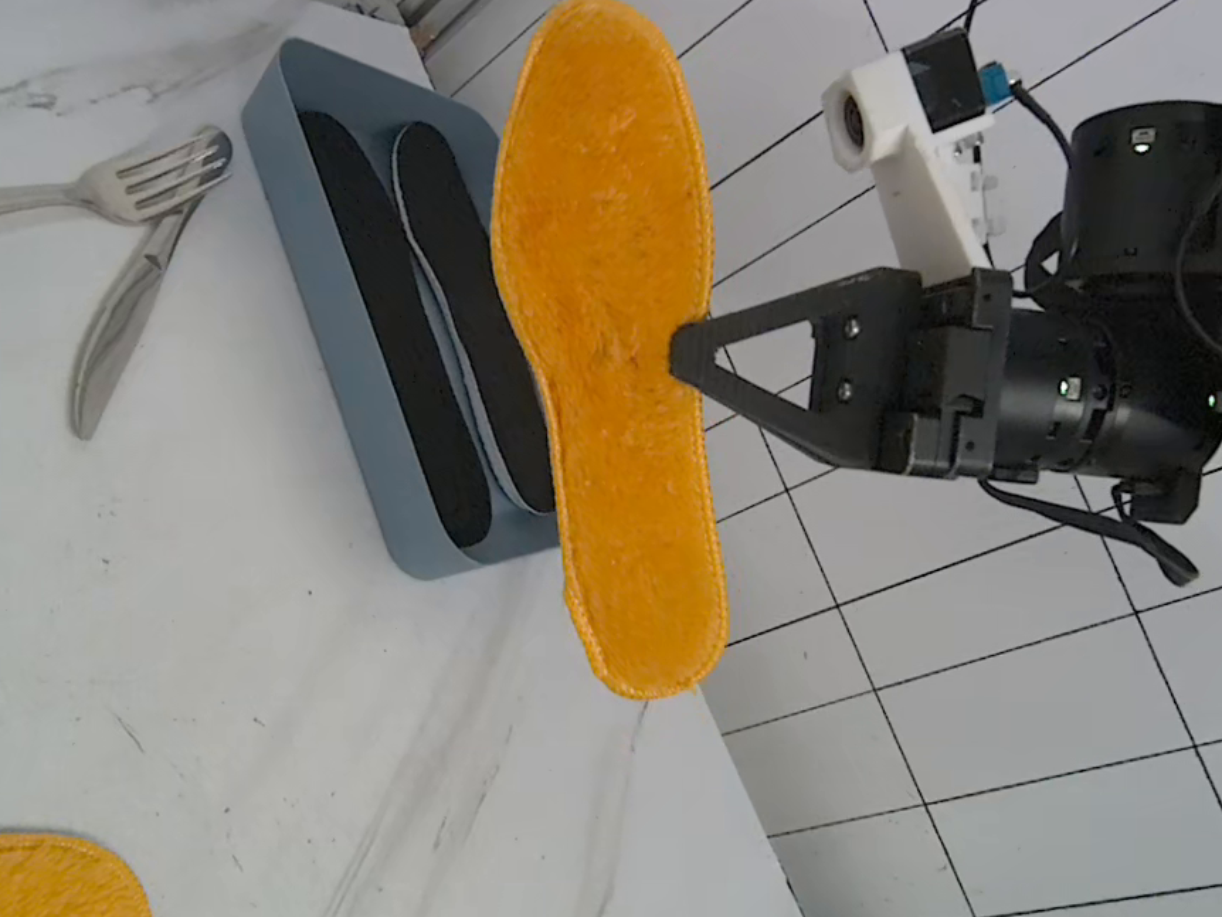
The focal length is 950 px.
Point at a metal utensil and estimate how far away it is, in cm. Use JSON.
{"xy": [136, 186], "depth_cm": 41.6}
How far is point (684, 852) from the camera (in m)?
0.580
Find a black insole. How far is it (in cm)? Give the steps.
Pixel: (373, 240)
Edges: (330, 116), (479, 543)
Span in the image = √((479 - 330)² + (543 - 116)²) = 452 px
True span ≈ 23.1 cm
Distance = focal length · true span / span in the image = 950 · 23.1 / 452 = 48.6 cm
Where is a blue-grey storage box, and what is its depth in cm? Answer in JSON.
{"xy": [316, 80], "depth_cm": 51.1}
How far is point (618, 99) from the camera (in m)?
0.324
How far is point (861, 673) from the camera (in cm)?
64.7
